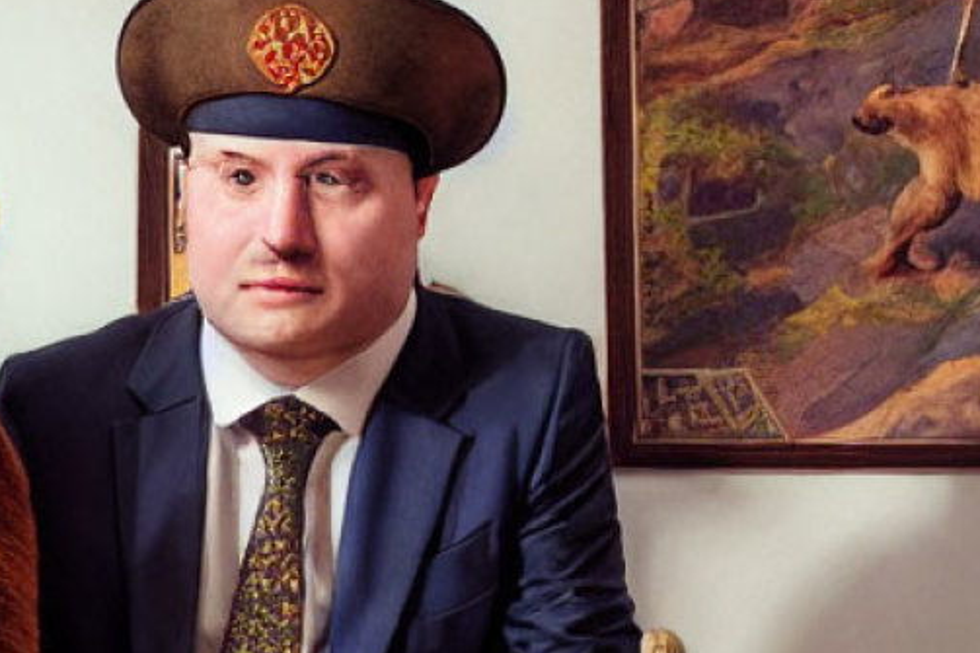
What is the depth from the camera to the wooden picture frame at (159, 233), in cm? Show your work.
Edge pixels: (143, 131), (143, 312)
Physical size across the line of sight ≈ 25.6 cm
Size in pixels = 312 − 131 = 181 px
Focal length ≈ 1590 px
Depth = focal length × physical size / size in pixels = 1590 × 25.6 / 181 = 224.9 cm
